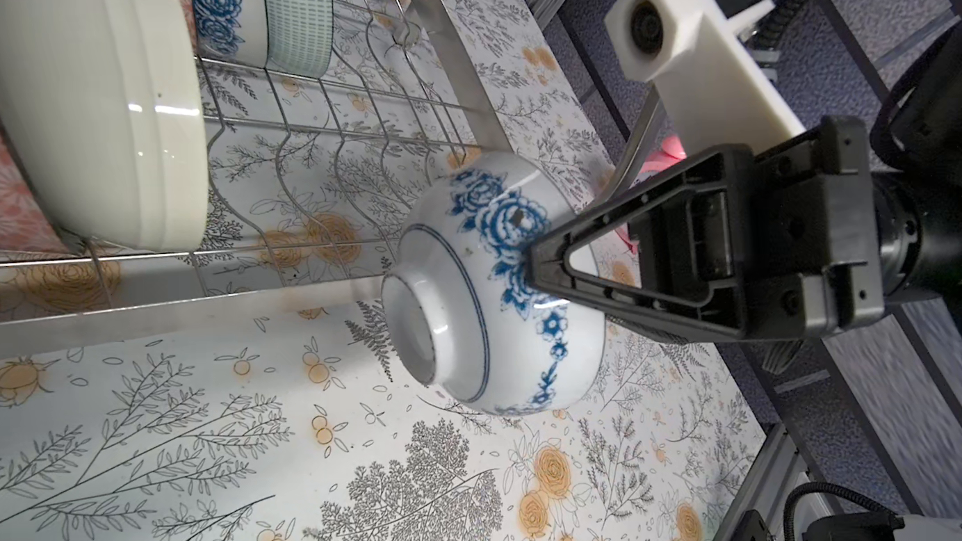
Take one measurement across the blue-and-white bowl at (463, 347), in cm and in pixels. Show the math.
Physical span ~ 9.5 cm
Edge pixels: (452, 175), (522, 414)
Span in the image = sqrt((522 - 452)**2 + (414 - 175)**2) = 249 px
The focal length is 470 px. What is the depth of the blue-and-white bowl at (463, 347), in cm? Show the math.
Depth = focal length * physical span / span in the image = 470 * 9.5 / 249 = 17.9 cm
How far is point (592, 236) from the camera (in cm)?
16.6
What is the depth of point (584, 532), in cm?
37.4
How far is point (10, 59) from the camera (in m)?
0.14
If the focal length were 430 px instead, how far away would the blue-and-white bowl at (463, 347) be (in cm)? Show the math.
Depth = focal length * physical span / span in the image = 430 * 9.5 / 249 = 16.4 cm
